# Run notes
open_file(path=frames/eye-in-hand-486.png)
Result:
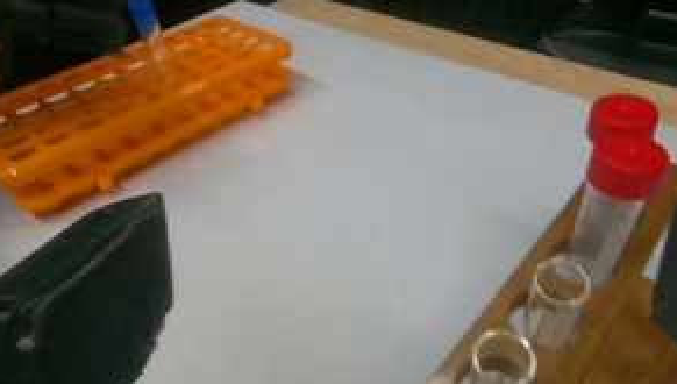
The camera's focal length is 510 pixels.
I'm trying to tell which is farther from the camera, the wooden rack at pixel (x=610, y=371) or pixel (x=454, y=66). Pixel (x=454, y=66)
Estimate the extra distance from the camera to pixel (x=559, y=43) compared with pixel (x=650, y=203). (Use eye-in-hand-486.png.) Around 64.8 inches
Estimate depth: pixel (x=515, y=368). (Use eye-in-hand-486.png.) Around 5.1 inches
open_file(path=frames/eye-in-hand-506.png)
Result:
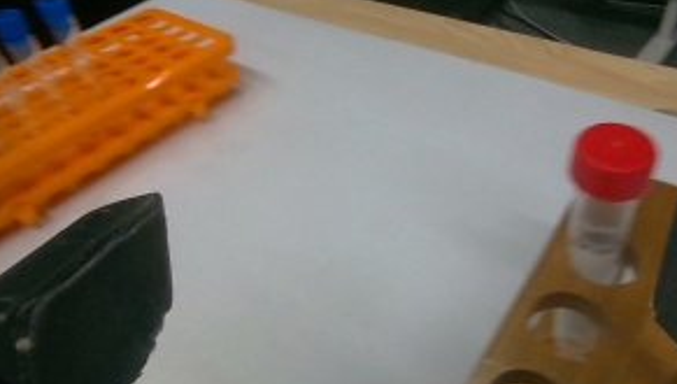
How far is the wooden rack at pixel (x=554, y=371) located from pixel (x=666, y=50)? Around 64.9 inches
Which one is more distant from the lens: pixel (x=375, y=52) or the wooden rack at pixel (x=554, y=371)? Pixel (x=375, y=52)
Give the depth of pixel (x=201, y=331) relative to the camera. Around 10.3 inches
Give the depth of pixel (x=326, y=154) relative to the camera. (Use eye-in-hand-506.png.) Around 13.8 inches
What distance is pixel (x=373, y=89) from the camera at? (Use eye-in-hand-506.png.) Around 15.7 inches
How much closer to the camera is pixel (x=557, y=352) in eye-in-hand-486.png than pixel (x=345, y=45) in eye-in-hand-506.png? 12.3 inches
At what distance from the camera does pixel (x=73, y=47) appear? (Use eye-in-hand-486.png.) Around 12.4 inches
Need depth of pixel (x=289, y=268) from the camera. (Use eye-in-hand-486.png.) Around 11.8 inches
